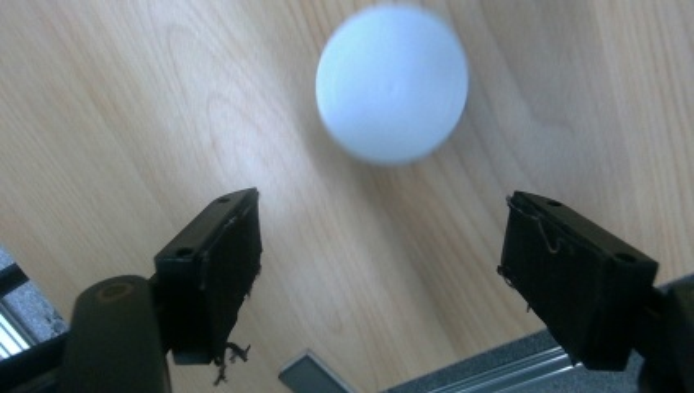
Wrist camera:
(1) Estimate the distance between the camera and the surface at (573, 100). A rough figure will do.
Solution: 147mm
(2) In this photo, does the surface at (84, 149) lie less than 70mm from the point the shot was taken from?
Solution: nope
(3) The surface at (341, 58) nearer to the lens than the surface at (85, 36)?
Solution: yep
(4) How far from the surface at (341, 58) is the surface at (84, 149)? A rough figure will do.
Solution: 129mm
